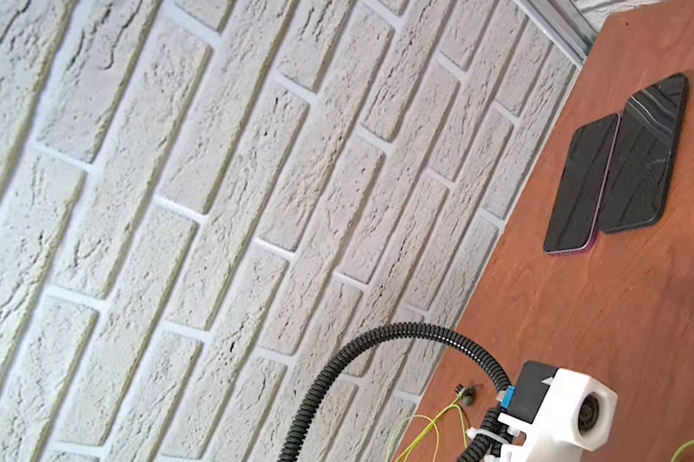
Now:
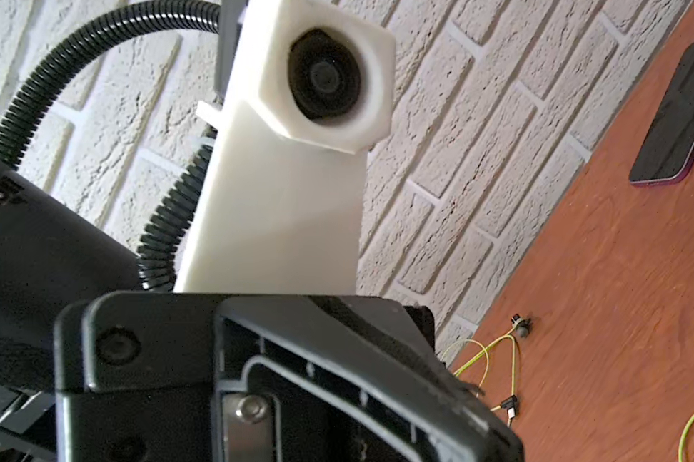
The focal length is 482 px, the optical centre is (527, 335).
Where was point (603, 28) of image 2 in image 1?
[498, 113]
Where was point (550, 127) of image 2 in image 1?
[463, 204]
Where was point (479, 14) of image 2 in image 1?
[385, 115]
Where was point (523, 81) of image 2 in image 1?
[433, 168]
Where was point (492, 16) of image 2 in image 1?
[397, 116]
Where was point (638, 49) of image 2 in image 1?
[532, 127]
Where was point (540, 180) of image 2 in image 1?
[460, 252]
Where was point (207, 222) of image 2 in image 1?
moved
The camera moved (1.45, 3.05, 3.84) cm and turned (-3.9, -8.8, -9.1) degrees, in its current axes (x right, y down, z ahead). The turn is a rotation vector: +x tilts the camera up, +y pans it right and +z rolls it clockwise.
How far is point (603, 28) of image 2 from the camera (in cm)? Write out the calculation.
Same point in image 1: (498, 113)
Lens distortion: small, but non-square pixels can throw off triangulation
Depth by eye ≈ 57.9 cm
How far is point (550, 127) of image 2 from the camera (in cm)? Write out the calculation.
Same point in image 1: (463, 204)
Lens distortion: small, but non-square pixels can throw off triangulation
Depth by eye ≈ 59.7 cm
